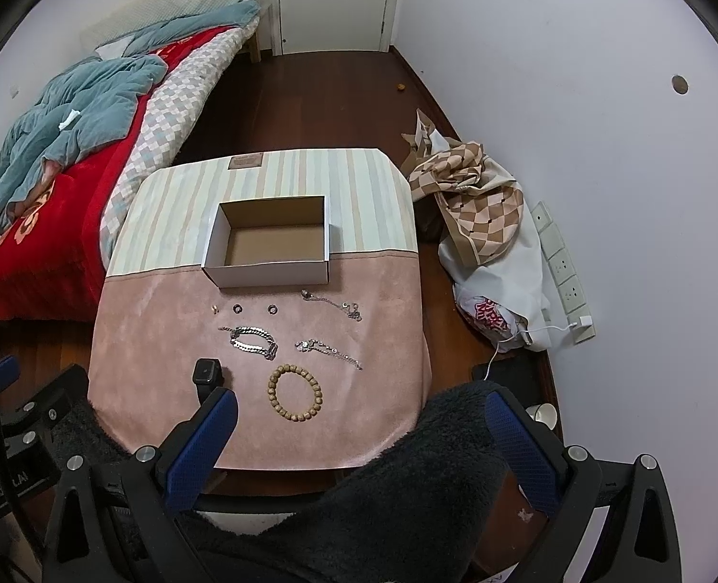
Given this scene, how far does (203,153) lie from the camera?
3.923 ft

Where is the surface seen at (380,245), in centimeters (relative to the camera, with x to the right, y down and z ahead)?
(3.5, -7.8, 49.3)

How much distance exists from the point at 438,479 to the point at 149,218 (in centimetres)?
67.3

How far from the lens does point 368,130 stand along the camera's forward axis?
1324mm

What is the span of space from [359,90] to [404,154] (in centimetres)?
67.4

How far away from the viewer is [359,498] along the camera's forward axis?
0.924ft

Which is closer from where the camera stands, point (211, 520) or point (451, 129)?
point (211, 520)

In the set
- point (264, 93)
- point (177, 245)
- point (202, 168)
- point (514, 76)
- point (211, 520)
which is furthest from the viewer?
point (264, 93)

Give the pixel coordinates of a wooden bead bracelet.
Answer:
(295, 393)

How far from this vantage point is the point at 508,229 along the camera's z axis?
0.774 metres

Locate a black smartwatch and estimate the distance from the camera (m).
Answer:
(207, 374), 0.339 m

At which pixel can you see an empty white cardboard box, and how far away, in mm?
(268, 274), 412 mm

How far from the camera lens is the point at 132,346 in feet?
1.260

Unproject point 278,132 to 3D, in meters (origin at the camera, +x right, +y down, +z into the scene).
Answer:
(-0.400, -0.792, 1.279)

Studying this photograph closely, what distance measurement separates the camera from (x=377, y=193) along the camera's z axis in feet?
1.767

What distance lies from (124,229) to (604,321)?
1165 millimetres

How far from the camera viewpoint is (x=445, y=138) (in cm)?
105.2

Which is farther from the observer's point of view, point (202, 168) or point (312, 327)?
point (202, 168)

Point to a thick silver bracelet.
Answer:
(254, 342)

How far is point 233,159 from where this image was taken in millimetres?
563

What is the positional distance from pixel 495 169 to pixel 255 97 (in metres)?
1.435
